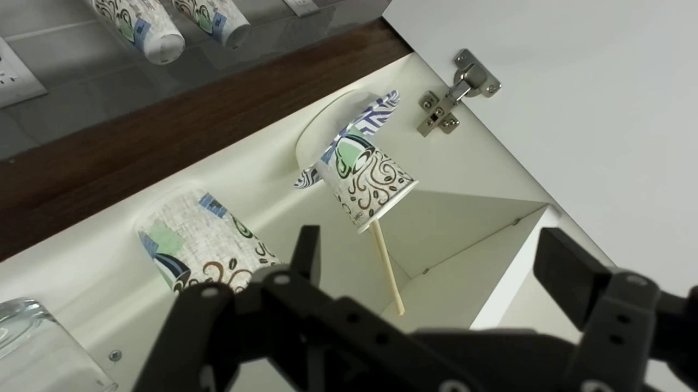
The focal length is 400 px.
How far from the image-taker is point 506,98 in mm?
426

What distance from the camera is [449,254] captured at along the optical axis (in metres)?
0.60

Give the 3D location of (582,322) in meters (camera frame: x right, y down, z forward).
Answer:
(0.074, 0.040, 0.129)

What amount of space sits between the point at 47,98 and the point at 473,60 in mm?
642

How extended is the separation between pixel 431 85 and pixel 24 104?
612mm

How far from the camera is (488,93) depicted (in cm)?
43.3

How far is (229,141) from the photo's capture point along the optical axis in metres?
0.31

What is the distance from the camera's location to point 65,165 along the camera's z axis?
9.77 inches

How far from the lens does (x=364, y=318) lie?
0.298 feet

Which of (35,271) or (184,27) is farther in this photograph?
(184,27)

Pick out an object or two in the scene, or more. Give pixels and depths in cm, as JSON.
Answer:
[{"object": "glossy silver metal hinge", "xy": [469, 78], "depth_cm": 43.9}, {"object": "bowl", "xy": [329, 128], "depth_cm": 41.5}, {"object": "paper cup", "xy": [370, 180], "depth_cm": 40.9}]

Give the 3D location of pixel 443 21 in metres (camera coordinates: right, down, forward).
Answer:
(0.098, -0.189, 0.429)

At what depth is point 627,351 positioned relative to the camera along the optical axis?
0.262ft

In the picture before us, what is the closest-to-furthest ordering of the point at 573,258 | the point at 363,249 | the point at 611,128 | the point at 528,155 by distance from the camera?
the point at 573,258, the point at 611,128, the point at 528,155, the point at 363,249

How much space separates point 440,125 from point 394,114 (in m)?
0.07

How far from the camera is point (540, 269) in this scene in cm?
15.7

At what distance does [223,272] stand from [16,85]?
1.871ft

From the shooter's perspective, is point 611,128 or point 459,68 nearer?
point 611,128
